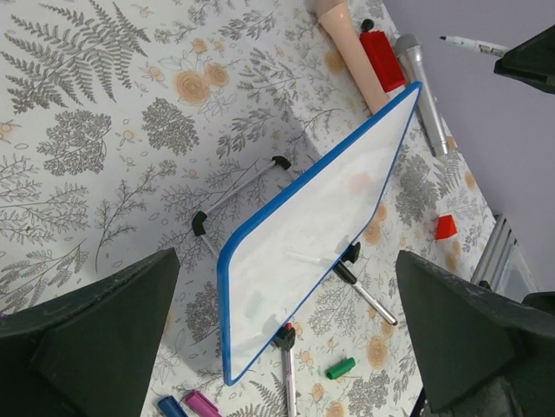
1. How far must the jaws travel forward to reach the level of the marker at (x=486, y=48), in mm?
274
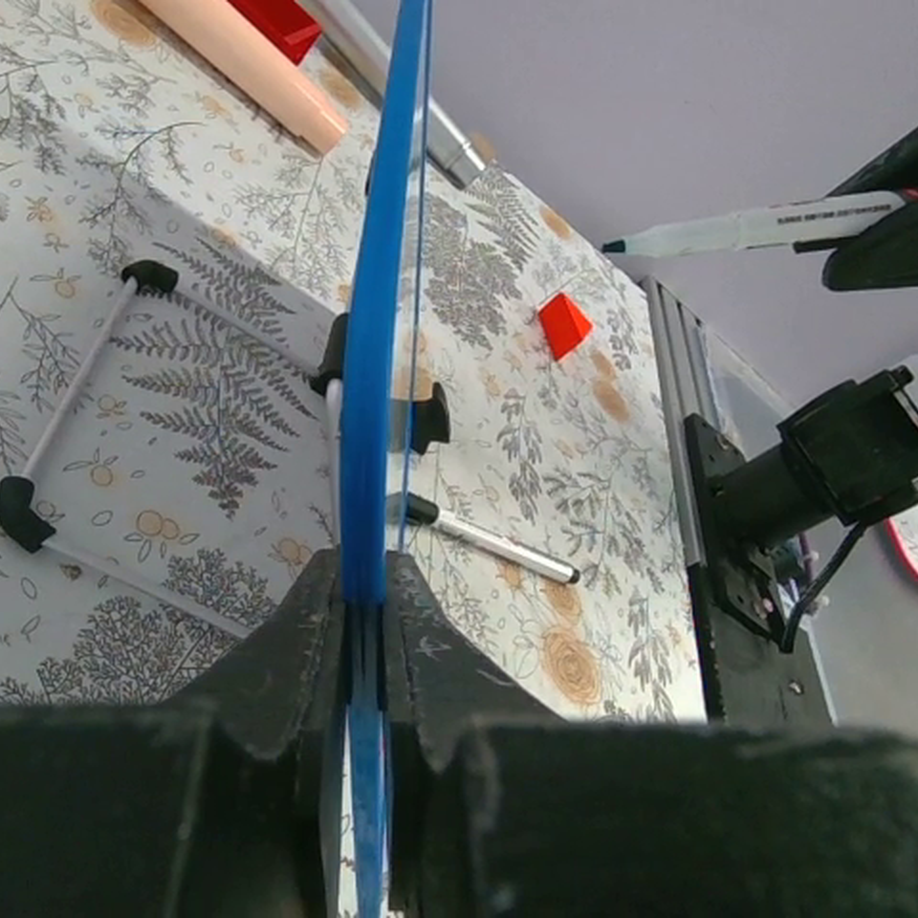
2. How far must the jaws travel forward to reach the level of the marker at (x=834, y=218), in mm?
101
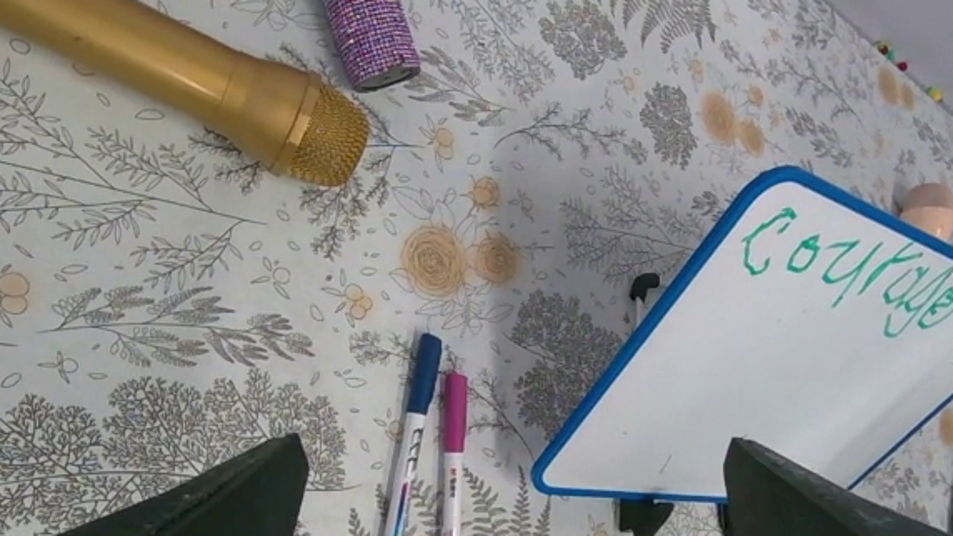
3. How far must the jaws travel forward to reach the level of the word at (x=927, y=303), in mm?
201
